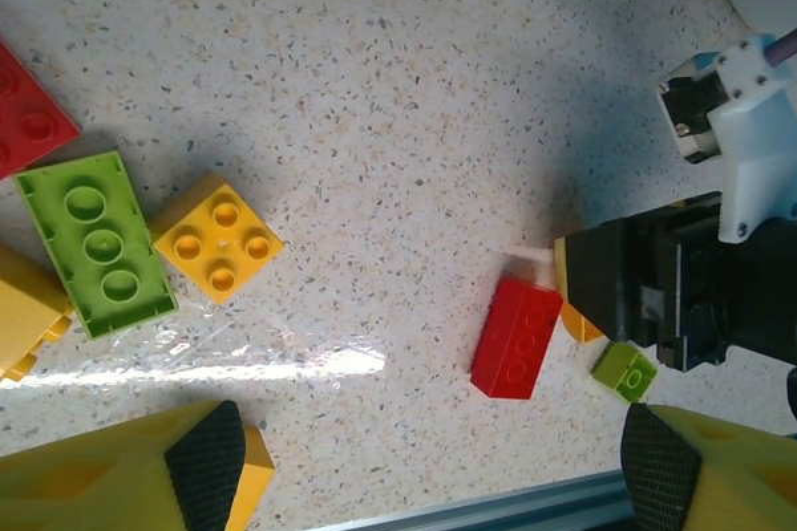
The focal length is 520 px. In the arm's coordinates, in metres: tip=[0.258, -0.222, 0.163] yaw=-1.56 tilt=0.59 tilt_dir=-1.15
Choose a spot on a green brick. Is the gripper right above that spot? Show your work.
Green brick: at (81, 201)
Going straight down, the gripper lands at: (269, 268)
Offset right in the image ≈ -0.056 m
Offset up in the image ≈ 0.025 m
Image right, in the arm's axes = (cos(yaw), sin(yaw)) = (cos(-1.56), sin(-1.56)) = (0.011, -1.000)
Image up, in the arm's axes = (-sin(yaw), cos(yaw)) = (1.000, 0.011)
Move = offset right · image right + offset up · image up = -0.056 · (0.011, -1.000) + 0.025 · (1.000, 0.011) = (0.024, 0.056) m
Target = tip + move = (0.258, -0.222) + (0.024, 0.056) = (0.282, -0.166) m
Length of the move = √(0.024² + 0.056²) = 0.061 m
Lined up (within 0.02 m)? 0.061 ≥ 0.02, so no
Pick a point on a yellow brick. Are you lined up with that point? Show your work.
Yellow brick: at (207, 232)
Going straight down, the gripper lands at: (269, 268)
Offset right in the image ≈ -0.020 m
Offset up in the image ≈ 0.015 m
Image right, in the arm's axes = (cos(yaw), sin(yaw)) = (cos(-1.56), sin(-1.56)) = (0.011, -1.000)
Image up, in the arm's axes = (-sin(yaw), cos(yaw)) = (1.000, 0.011)
Move = offset right · image right + offset up · image up = -0.020 · (0.011, -1.000) + 0.015 · (1.000, 0.011) = (0.015, 0.020) m
Target = tip + move = (0.258, -0.222) + (0.015, 0.020) = (0.273, -0.202) m
Length of the move = √(0.015² + 0.020²) = 0.025 m
Lined up (within 0.02 m)? 0.025 ≥ 0.02, so no
